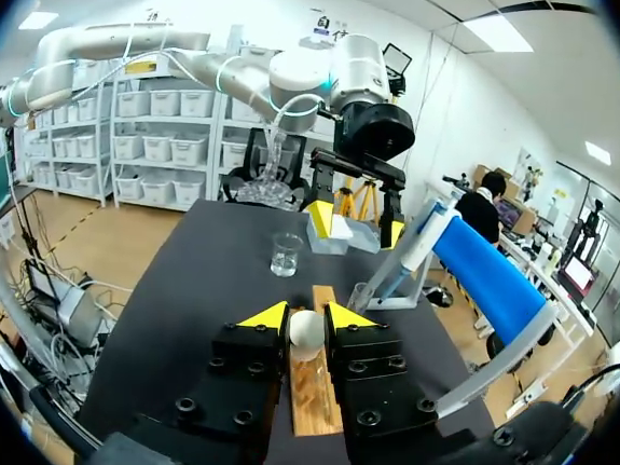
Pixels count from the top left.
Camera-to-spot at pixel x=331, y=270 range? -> 0.574m
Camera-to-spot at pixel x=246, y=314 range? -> 0.397m
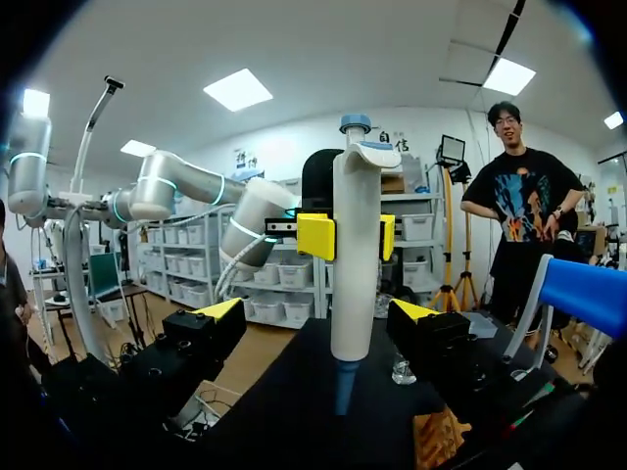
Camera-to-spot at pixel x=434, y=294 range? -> 1.728m
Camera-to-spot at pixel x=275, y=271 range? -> 1.997m
